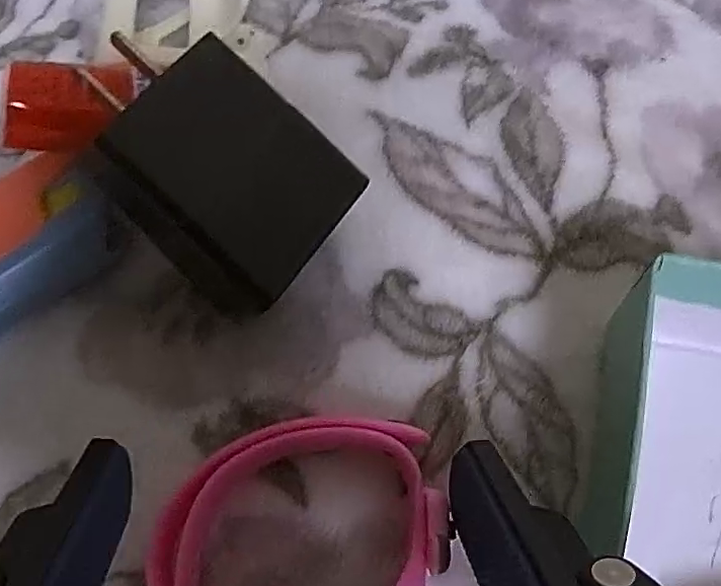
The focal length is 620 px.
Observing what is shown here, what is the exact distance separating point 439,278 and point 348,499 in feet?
0.186

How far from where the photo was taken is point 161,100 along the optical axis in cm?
11.7

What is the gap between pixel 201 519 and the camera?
121mm

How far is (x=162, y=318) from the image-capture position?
0.148 m

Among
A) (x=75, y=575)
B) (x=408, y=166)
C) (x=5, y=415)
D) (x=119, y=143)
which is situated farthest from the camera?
(x=408, y=166)

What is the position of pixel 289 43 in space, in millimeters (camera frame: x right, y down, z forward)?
(-21, -80, 187)

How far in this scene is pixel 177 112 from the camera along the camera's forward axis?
0.389 ft

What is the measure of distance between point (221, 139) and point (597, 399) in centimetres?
10.2

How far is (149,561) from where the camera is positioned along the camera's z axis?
117 mm

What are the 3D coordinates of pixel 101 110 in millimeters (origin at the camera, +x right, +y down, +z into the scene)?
(-60, -43, 133)

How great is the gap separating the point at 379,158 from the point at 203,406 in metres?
0.080

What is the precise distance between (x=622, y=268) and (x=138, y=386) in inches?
4.87

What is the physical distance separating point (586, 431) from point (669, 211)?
68 mm

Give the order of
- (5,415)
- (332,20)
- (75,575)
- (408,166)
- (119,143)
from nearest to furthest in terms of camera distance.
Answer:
(75,575) → (119,143) → (5,415) → (408,166) → (332,20)

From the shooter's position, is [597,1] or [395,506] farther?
[597,1]

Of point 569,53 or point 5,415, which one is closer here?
point 5,415

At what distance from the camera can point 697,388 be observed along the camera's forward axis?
134mm

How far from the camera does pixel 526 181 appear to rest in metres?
0.163

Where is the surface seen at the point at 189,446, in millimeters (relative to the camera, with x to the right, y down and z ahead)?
(-38, 35, 134)

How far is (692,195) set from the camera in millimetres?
161

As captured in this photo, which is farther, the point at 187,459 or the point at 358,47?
the point at 358,47

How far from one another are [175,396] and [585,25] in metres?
0.175

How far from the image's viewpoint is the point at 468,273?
152mm
